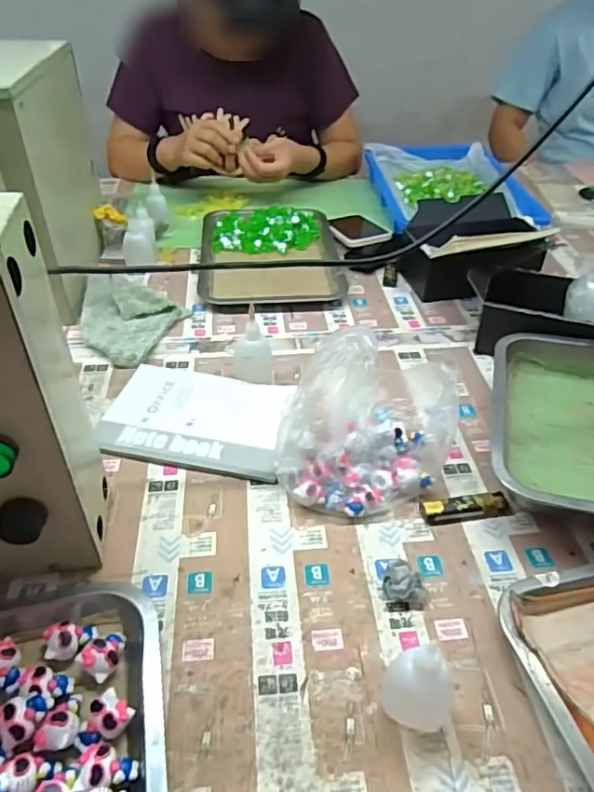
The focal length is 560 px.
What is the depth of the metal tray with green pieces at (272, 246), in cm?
88.1
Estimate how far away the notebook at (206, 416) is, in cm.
59.4
